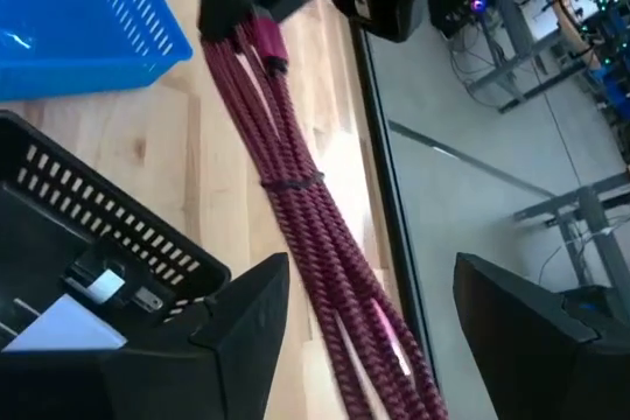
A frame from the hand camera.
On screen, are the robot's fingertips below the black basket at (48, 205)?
yes
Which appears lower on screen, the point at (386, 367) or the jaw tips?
the point at (386, 367)
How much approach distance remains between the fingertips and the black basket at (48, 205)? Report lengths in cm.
about 12.2 centimetres
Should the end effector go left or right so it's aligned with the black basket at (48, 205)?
left
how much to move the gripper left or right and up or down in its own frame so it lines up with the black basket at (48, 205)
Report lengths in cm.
19.4 centimetres to the left and 2.6 centimetres down
